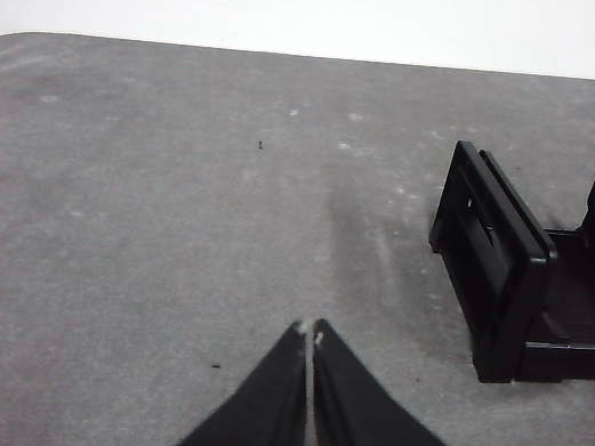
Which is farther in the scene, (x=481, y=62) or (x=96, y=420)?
(x=481, y=62)

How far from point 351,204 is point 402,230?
0.047 m

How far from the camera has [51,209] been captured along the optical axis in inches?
14.34

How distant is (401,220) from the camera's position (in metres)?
0.384

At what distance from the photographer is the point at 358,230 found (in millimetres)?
370

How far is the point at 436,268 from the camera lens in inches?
13.39

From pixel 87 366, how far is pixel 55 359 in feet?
0.055

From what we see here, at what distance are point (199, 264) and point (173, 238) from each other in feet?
0.106

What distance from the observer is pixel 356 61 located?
0.706 m

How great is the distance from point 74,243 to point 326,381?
0.282 meters

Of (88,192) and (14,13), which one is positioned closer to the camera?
(88,192)

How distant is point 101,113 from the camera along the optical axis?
501 millimetres

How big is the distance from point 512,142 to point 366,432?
50.6 centimetres

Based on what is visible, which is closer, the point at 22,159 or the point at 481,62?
the point at 22,159

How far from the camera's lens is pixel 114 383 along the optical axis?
0.820ft

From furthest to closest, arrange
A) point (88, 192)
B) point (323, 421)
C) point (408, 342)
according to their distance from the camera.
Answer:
point (88, 192)
point (408, 342)
point (323, 421)

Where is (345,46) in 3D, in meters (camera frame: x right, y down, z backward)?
(0.065, -0.239, -0.693)

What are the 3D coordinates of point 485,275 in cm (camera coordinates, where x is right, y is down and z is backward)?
(10.1, 2.8, -27.7)

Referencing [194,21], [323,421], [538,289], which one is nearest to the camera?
[323,421]

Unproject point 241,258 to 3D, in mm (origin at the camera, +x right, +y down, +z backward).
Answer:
(-36, 23, -334)

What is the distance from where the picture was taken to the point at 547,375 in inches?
10.49

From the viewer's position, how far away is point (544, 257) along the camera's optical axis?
0.736 ft

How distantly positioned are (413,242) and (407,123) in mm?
217
